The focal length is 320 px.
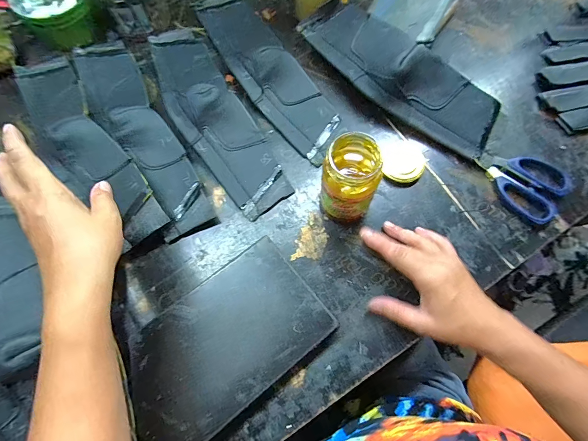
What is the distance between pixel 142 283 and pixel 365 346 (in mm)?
265

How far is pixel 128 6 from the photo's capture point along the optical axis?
0.47 meters

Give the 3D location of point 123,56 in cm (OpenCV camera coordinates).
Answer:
(-24.6, -23.7, 48.4)

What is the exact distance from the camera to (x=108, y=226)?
29.0 centimetres

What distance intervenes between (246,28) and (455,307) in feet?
1.57

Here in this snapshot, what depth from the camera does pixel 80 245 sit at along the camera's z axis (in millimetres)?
266

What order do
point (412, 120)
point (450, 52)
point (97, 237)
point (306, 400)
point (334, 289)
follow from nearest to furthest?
point (97, 237)
point (306, 400)
point (334, 289)
point (412, 120)
point (450, 52)

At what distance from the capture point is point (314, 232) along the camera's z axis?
1.276 ft

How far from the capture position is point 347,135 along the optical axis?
0.31 meters

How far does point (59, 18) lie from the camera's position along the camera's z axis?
1.490 feet

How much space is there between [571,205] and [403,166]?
0.712 feet

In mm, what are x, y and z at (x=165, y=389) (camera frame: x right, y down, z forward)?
(-128, 170, 318)

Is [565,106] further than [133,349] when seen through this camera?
Yes

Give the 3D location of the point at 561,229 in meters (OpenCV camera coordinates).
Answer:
(0.336, 0.012, 0.376)

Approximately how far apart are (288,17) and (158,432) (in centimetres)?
57.1

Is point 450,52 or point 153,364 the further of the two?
point 450,52

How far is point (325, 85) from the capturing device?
0.46 meters

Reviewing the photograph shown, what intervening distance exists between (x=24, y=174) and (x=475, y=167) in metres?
0.48

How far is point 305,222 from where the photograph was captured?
0.39m

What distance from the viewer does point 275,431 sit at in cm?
31.5

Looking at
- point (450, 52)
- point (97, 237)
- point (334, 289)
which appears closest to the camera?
point (97, 237)

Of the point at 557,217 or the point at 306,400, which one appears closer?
the point at 306,400

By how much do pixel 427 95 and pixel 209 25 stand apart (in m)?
0.35
